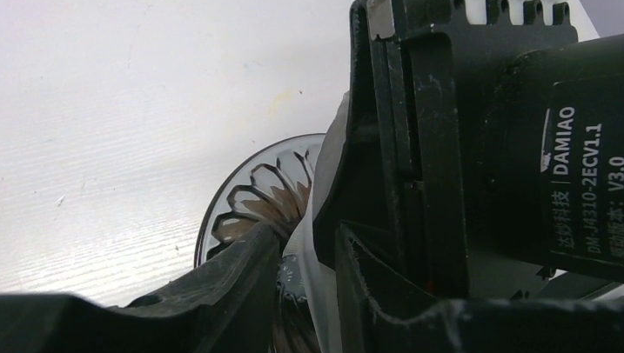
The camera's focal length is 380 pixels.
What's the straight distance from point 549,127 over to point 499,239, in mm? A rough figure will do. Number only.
31
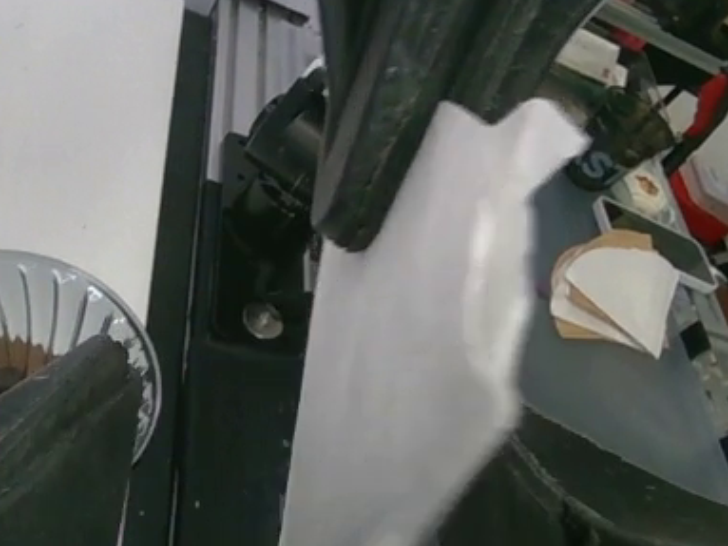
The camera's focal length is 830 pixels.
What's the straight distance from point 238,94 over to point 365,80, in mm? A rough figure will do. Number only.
610
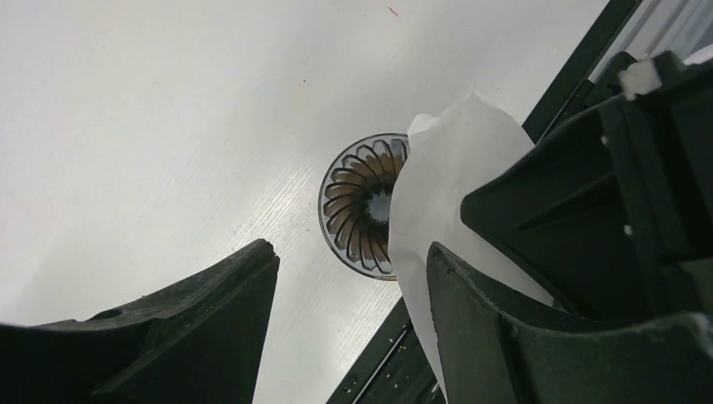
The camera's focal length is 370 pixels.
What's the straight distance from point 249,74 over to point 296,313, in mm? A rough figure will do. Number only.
288
